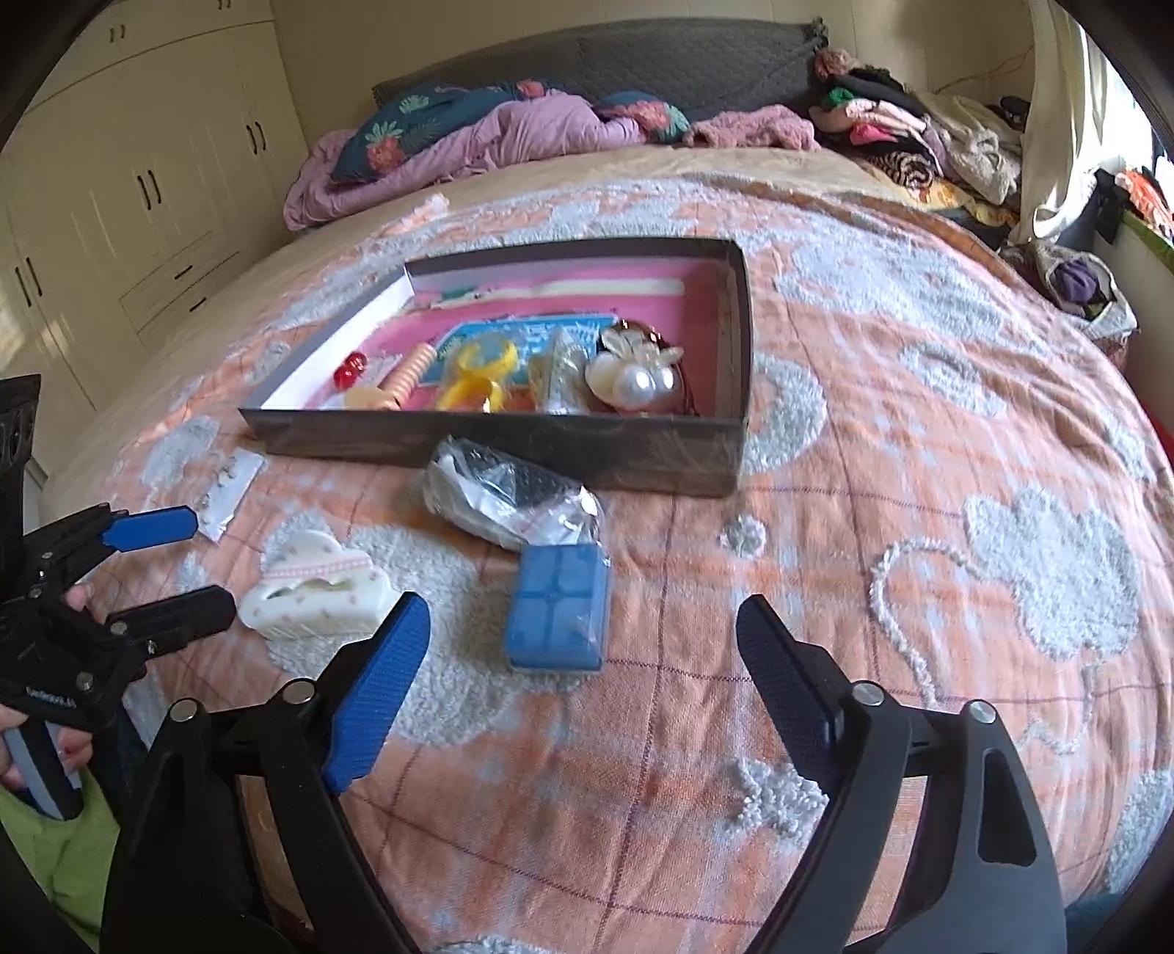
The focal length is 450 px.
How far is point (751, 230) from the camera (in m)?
0.41
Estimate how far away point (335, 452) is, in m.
0.23
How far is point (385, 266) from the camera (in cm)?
50.9
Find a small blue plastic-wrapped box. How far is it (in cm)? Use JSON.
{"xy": [556, 630], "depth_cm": 13.5}
